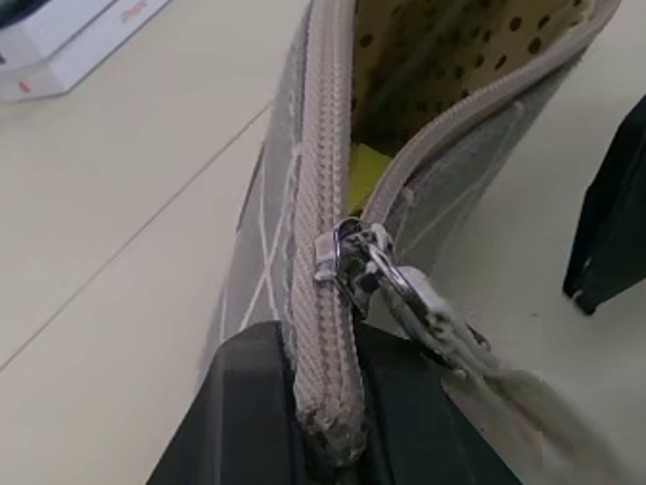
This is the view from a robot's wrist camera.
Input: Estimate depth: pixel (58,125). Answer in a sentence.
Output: Seen from the camera, pixel (58,125) lies at a depth of 47.8 cm.
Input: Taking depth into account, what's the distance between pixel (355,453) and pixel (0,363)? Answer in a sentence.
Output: distance from pixel (355,453) to pixel (0,363) is roughly 25.1 cm
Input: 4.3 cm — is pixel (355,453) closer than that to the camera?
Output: No
